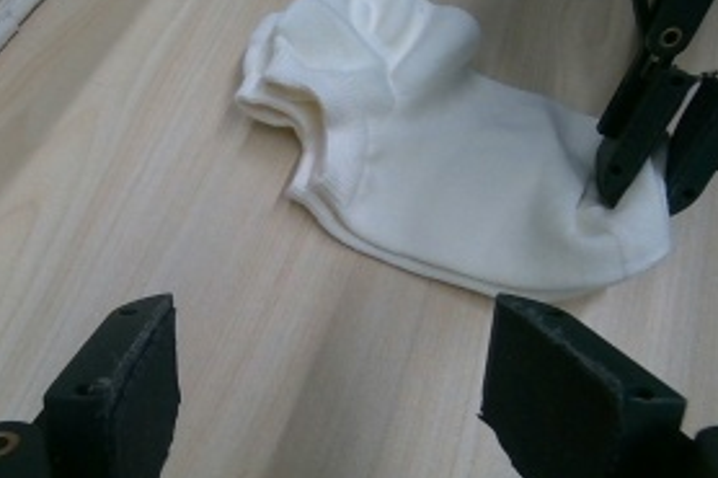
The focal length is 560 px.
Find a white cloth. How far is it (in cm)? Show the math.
Location: (445, 179)
Edges: (262, 25), (616, 281)
Size in pixels = √((616 − 262)² + (281 − 25)²) = 437 px
Actual size ≈ 15.1 cm
Depth = focal length × actual size / size in pixels = 560 × 15.1 / 437 = 19.4 cm
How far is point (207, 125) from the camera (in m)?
0.200
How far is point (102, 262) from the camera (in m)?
0.178
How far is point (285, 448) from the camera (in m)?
0.159
